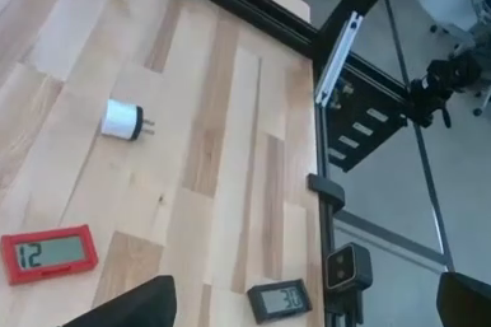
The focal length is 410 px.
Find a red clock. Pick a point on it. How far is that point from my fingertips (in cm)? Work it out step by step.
Where the fingertips would meet: at (313, 293), depth ≈ 11.0 cm
Red clock: at (45, 255), depth ≈ 31.7 cm
Forward = object depth − fingertip depth = 31.7 − 11.0 = 20.7 cm
Right of the fingertips ≈ -18.8 cm
Down from the fingertips ≈ 0.7 cm
Distance = √(forward² + right² + down²) = √(20.7² + (-18.8)² + 0.7²) = 28.0 cm
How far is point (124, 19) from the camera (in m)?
0.518
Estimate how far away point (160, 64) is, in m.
0.514
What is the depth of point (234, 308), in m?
0.398
